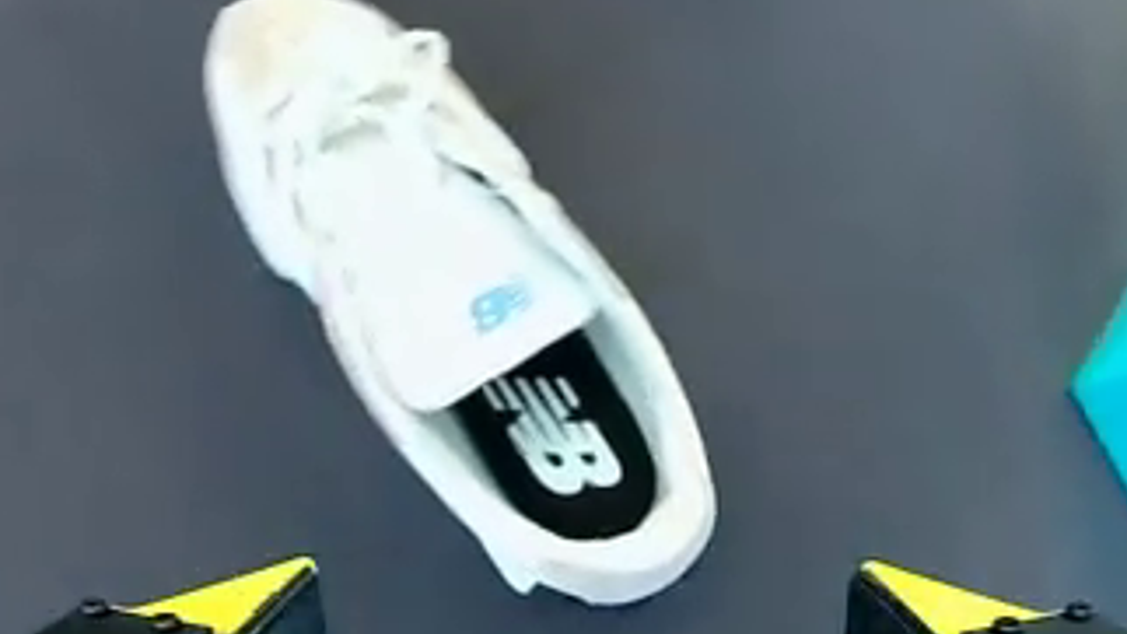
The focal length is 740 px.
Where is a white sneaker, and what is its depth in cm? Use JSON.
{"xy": [488, 338], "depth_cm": 21.6}
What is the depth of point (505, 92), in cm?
33.7
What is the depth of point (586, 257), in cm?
23.3
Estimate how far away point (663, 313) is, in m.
0.33
